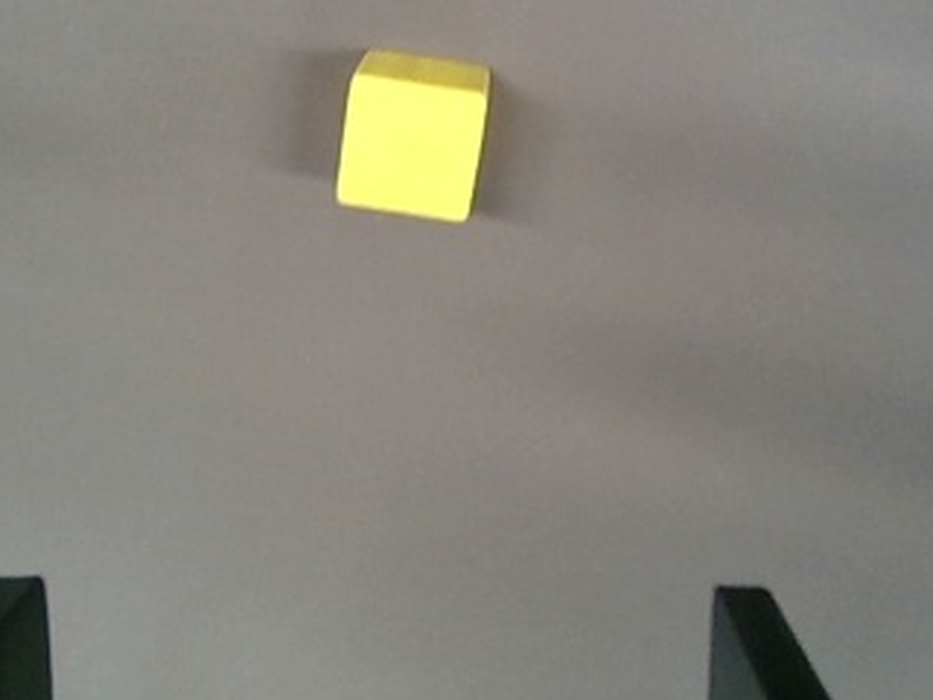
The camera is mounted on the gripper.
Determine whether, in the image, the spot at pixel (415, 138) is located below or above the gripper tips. Above
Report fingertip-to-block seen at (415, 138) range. Approximately 10.2 inches
